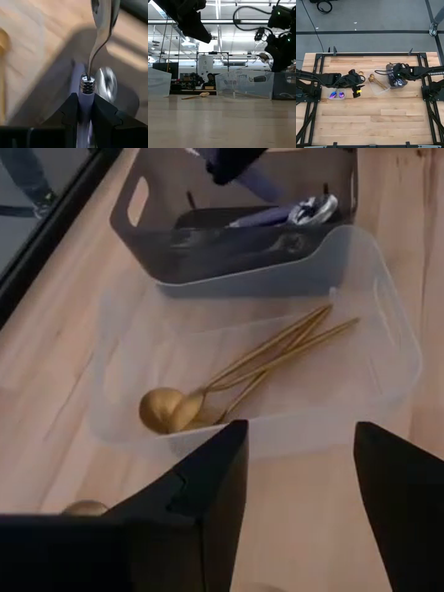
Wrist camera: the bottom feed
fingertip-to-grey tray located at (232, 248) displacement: left by 0.043 m, up by 0.040 m, forward by 0.242 m
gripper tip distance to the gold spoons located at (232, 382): 0.213 m
